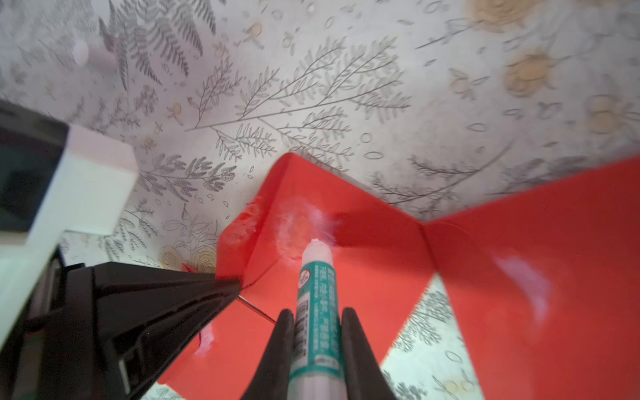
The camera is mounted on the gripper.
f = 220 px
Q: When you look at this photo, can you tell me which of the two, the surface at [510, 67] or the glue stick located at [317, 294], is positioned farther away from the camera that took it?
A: the surface at [510, 67]
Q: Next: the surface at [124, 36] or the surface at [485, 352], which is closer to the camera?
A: the surface at [485, 352]
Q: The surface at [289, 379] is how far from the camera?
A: about 2.7 inches
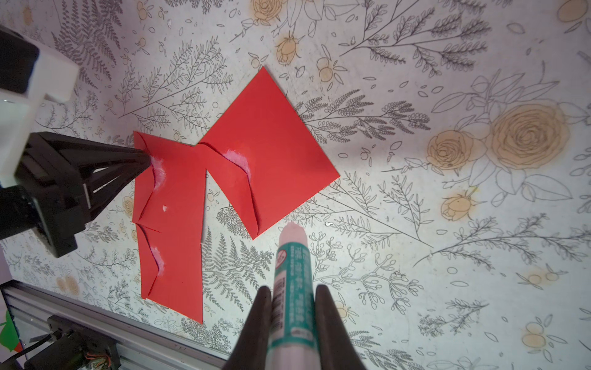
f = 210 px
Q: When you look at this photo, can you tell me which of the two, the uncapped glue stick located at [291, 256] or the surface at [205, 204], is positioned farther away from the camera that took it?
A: the surface at [205, 204]
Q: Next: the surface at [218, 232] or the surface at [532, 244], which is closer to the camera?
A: the surface at [532, 244]
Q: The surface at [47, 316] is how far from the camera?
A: about 15.7 inches
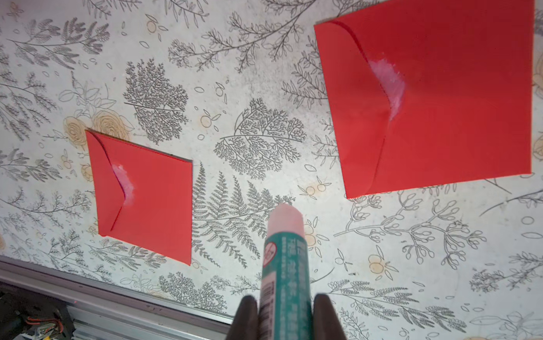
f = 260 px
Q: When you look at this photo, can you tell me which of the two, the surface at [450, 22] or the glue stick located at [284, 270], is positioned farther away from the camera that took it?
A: the surface at [450, 22]
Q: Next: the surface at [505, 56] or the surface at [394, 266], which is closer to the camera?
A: the surface at [505, 56]
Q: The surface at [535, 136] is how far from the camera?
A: about 5.7 inches
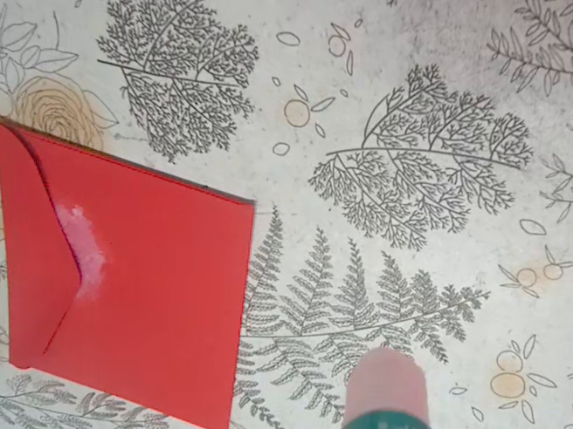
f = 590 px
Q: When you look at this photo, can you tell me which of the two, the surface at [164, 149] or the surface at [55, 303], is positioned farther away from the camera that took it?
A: the surface at [55, 303]
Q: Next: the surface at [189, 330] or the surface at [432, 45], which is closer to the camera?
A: the surface at [432, 45]
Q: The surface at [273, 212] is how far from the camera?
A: about 8.0 inches
